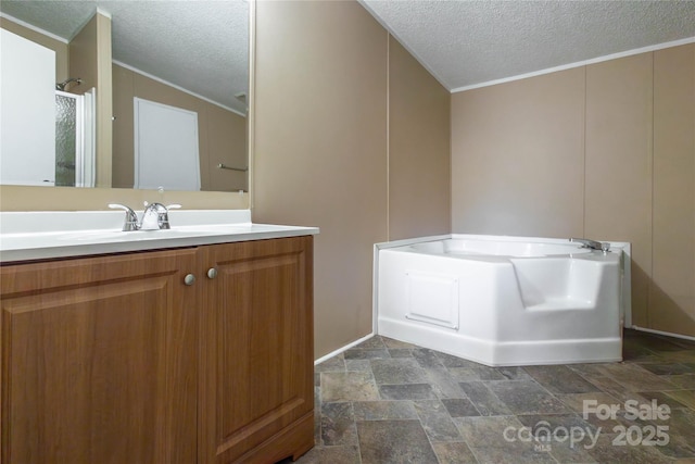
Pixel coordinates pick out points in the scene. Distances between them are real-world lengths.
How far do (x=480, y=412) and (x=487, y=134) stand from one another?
2.80 m

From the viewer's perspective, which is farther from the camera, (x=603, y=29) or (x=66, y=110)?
(x=603, y=29)

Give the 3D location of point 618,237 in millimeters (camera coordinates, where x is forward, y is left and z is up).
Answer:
(2828, -2292, -46)

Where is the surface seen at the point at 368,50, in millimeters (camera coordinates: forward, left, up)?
(2391, -151, 1297)

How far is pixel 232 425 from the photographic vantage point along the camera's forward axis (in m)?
1.01

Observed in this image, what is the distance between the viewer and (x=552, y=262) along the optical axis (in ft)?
7.15

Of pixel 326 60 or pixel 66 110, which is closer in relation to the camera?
pixel 66 110

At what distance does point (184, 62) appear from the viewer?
1.48m

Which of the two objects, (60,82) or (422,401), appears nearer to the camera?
(60,82)

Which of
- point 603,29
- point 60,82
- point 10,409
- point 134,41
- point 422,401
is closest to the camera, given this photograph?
point 10,409

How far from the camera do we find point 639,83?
2.74m

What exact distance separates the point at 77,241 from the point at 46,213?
48 cm

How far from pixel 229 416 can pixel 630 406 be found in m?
1.81

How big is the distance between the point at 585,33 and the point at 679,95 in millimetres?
893

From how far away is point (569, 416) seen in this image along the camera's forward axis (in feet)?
4.92

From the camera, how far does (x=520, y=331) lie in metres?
2.04

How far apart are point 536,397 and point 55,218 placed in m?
2.15

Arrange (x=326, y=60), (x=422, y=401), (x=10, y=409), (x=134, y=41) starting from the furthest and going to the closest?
(x=326, y=60) > (x=422, y=401) > (x=134, y=41) > (x=10, y=409)

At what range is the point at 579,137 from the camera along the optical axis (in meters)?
3.00

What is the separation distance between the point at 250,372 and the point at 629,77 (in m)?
3.60

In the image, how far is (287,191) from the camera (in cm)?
183

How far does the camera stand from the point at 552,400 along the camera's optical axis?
1633 mm

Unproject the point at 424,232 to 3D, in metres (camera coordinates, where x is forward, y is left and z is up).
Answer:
(3.16, -0.72, 0.00)
